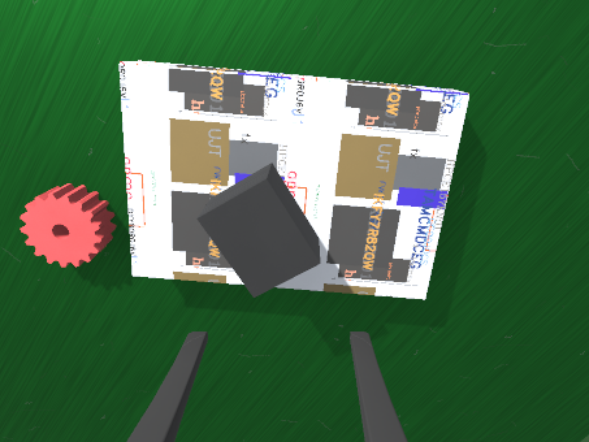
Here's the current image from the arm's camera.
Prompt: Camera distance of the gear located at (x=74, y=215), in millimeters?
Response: Looks like 263 mm.

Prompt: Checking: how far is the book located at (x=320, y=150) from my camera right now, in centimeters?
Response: Its depth is about 23.5 cm.

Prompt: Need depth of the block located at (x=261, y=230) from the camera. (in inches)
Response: Estimated at 8.6 in.

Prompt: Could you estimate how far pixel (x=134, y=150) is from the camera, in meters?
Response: Depth: 0.238 m.

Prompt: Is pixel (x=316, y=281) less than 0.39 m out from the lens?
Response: Yes.

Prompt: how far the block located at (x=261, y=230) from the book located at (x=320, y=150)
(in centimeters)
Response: 5.7 cm

